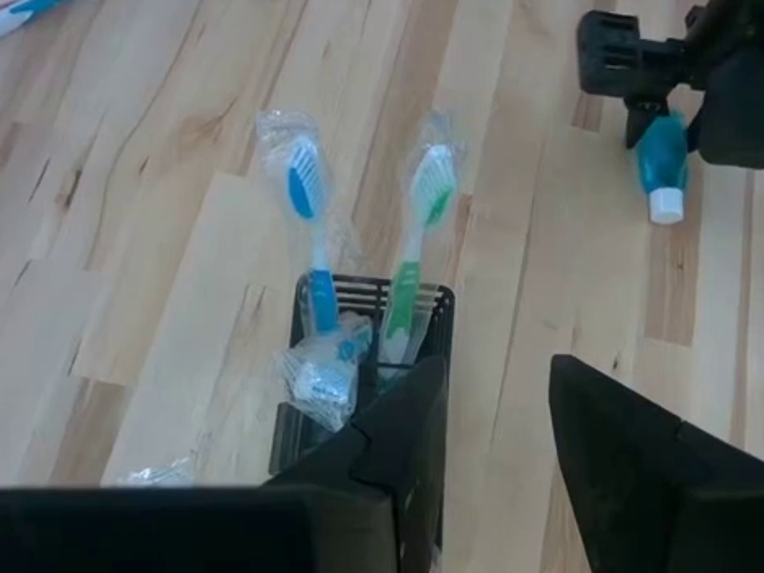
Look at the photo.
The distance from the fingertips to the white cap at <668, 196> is 0.32 m.
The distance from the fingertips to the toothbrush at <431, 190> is 0.09 m.
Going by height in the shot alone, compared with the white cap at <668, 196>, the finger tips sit lower.
